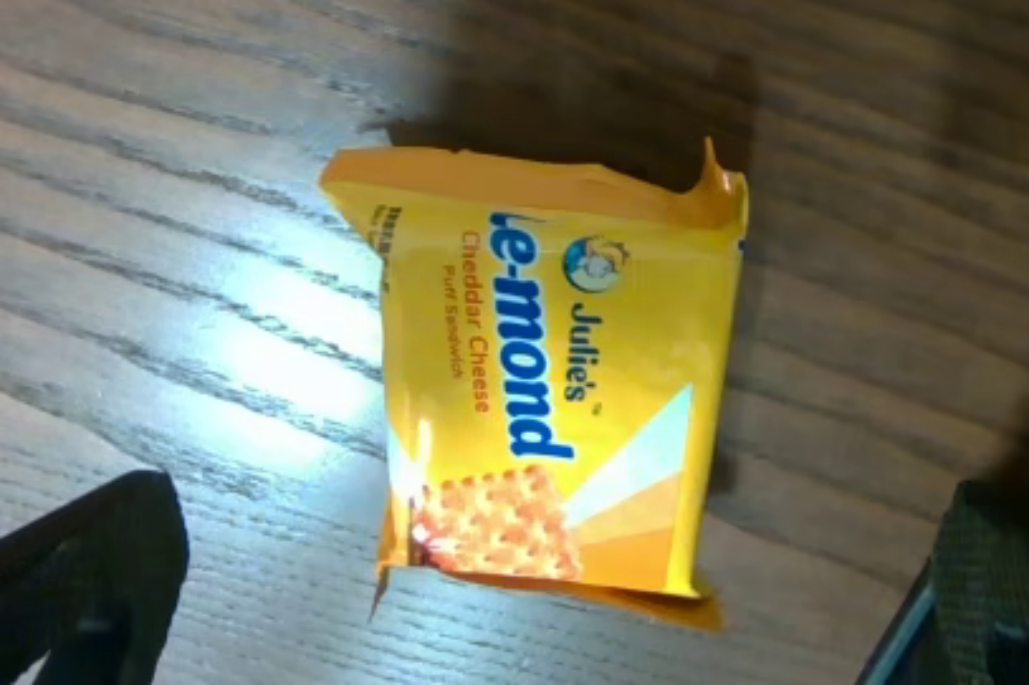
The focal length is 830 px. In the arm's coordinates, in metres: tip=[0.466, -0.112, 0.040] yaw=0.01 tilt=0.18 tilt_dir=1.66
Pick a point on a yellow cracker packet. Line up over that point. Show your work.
Yellow cracker packet: at (560, 266)
Going straight down, the gripper lands at: (548, 424)
Gap right in the picture ≈ 0.001 m
Gap up in the picture ≈ 0.024 m
Picture right, in the arm's axes = (cos(yaw), sin(yaw)) = (cos(0.01), sin(0.01)) = (1.000, 0.010)
Picture up, in the arm's axes = (-sin(yaw), cos(yaw)) = (-0.010, 1.000)
Move = gap right × picture right + gap up × picture up = 0.001 × (1.000, 0.010) + 0.024 × (-0.010, 1.000) = (0.001, 0.024) m
Target = tip + move = (0.466, -0.112) + (0.001, 0.024) = (0.467, -0.088) m
Distance to move = √(0.001² + 0.024²) = 0.024 m
Lined up to begin with (within 0.02 m)? 0.024 ≥ 0.02, so no
